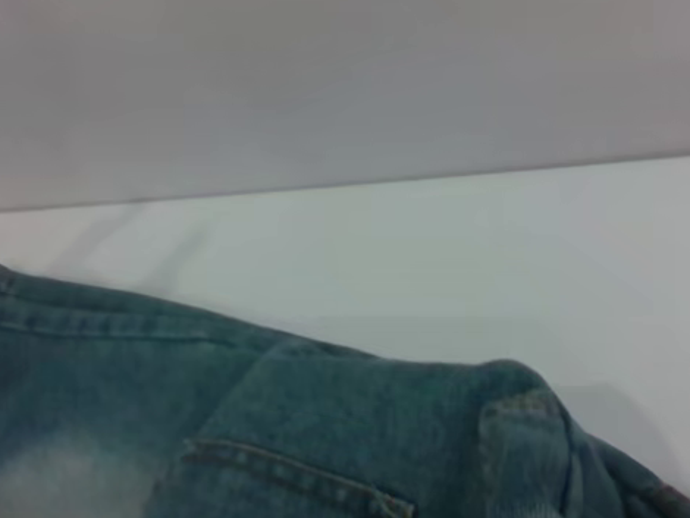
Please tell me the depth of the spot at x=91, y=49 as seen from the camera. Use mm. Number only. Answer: 417
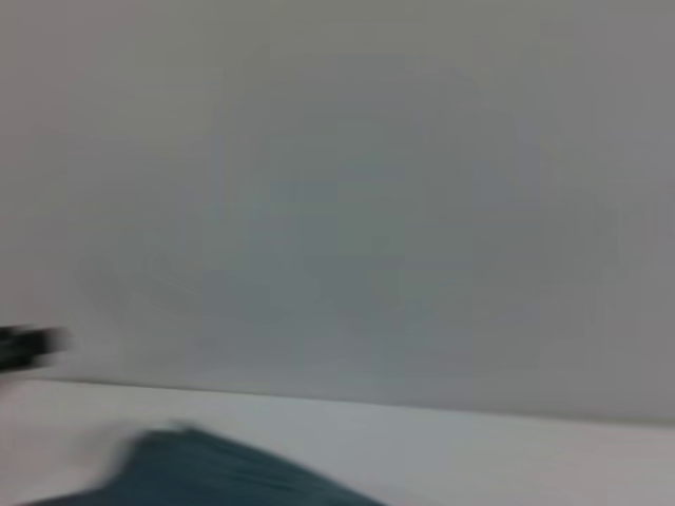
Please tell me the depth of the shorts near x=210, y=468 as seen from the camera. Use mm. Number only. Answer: 518
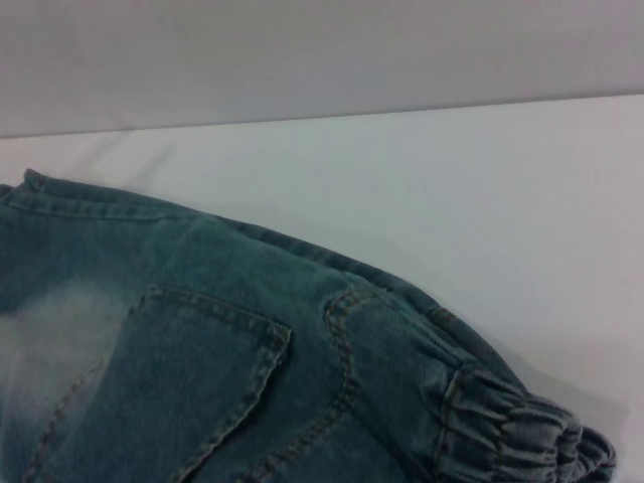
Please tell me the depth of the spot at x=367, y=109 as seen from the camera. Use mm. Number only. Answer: 408
